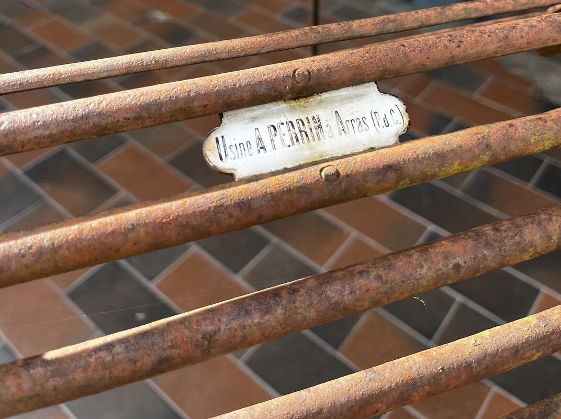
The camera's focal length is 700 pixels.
Depth of the grey floor tile at (442, 208) from the viewer (centimetres)?
100.1 centimeters
